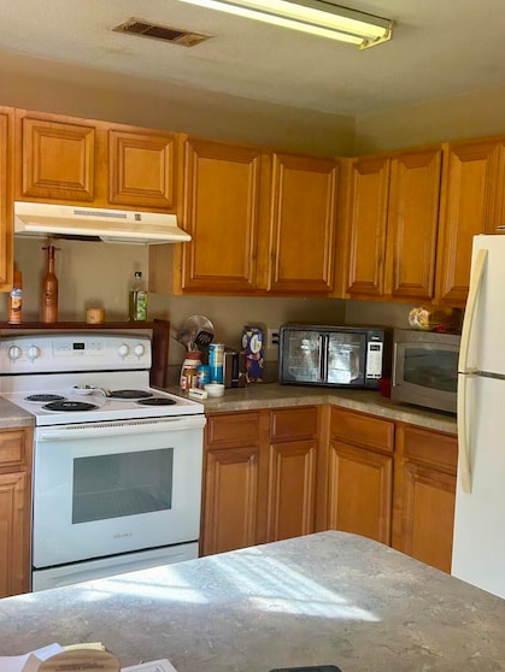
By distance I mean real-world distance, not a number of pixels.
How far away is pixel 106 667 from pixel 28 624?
431mm

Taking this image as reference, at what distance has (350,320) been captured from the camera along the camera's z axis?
182 inches

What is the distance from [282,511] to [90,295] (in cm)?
142

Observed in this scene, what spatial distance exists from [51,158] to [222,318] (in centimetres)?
132

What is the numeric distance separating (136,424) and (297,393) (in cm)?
94

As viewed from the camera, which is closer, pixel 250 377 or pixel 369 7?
pixel 369 7

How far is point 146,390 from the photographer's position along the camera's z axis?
377 cm

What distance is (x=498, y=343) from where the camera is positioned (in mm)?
2806

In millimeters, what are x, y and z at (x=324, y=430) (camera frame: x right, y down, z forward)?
(363, 476, 3865)

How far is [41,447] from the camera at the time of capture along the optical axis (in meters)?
3.05

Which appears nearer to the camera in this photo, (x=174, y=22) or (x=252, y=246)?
(x=174, y=22)

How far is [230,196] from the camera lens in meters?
3.76

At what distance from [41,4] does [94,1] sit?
0.21 meters

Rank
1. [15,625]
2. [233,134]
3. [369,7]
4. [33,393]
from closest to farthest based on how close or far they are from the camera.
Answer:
[15,625], [369,7], [33,393], [233,134]

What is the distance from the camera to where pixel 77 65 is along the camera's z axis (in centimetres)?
362

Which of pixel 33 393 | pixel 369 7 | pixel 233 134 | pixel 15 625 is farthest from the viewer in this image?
pixel 233 134

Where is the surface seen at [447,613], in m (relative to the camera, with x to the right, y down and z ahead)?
(0.36, 0.51, 1.41)

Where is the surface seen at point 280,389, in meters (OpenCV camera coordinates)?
(0.14, 0.28, 3.95)

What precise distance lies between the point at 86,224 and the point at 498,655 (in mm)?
2520

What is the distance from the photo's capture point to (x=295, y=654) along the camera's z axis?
1.22 m

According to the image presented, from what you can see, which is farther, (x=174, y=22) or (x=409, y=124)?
(x=409, y=124)

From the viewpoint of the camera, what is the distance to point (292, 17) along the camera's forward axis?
2673 millimetres

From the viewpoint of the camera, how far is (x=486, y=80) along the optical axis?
11.8 ft
